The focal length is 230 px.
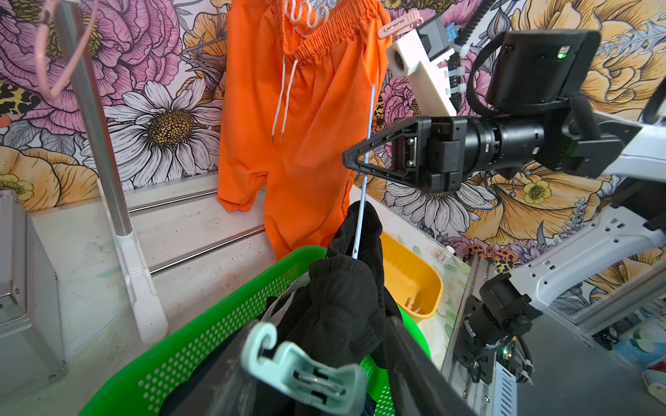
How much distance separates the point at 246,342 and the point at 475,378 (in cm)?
54.5

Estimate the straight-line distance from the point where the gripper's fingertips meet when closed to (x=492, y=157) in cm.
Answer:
24.9

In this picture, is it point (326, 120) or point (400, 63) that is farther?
point (326, 120)

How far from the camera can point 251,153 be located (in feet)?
1.86

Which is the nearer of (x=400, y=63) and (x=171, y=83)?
(x=400, y=63)

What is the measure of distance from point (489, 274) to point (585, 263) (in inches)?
14.36

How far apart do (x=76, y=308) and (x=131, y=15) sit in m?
0.47

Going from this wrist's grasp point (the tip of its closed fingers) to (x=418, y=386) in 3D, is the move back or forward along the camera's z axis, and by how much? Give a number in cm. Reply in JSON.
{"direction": "back", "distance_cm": 3.0}

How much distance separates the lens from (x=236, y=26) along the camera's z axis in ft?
1.52

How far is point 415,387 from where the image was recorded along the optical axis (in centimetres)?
6.8

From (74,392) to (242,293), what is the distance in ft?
0.70

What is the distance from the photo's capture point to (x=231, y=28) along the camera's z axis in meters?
0.47

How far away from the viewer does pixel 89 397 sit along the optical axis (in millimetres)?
282

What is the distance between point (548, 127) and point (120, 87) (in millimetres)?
686

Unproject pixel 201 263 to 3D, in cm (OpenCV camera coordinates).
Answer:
(-24.4, 11.5, 45.9)

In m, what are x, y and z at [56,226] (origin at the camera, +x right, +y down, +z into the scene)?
(-0.495, 0.044, 0.428)

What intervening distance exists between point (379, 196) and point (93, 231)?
32.45 inches

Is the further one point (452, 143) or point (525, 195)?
point (525, 195)

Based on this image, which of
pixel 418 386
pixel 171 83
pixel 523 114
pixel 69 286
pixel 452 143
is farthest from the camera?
pixel 171 83

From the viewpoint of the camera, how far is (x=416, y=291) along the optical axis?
1.850 ft

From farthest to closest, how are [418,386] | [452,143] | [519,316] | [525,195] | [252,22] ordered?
1. [525,195]
2. [252,22]
3. [519,316]
4. [452,143]
5. [418,386]

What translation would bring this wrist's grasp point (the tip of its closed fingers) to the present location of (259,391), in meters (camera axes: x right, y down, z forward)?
(-0.047, 0.077, 0.071)

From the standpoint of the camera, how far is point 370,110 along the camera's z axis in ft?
1.21

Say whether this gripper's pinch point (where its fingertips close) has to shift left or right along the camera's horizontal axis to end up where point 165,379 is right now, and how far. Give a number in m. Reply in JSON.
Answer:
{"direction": "left", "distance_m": 0.186}

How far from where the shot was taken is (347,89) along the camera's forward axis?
380 mm

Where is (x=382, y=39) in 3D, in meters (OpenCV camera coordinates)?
(0.083, -0.221, 0.339)

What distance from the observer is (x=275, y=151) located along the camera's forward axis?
0.54 meters
